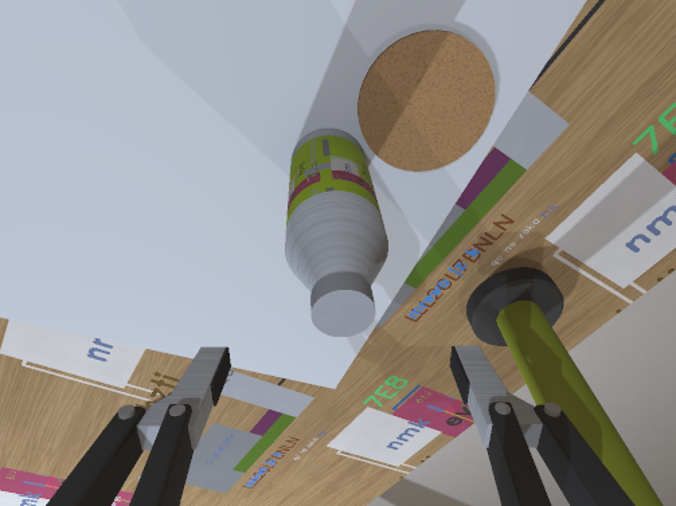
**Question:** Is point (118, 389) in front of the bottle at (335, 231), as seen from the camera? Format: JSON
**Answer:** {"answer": false}

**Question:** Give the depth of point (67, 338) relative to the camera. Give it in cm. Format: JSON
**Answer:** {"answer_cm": 42.5}

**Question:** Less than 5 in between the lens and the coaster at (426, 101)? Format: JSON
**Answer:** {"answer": false}

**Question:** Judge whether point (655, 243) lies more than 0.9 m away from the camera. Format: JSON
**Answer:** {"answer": false}

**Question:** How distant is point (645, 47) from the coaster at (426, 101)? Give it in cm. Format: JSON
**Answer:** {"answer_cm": 15.4}

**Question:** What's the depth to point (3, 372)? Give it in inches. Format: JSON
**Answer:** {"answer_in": 17.6}

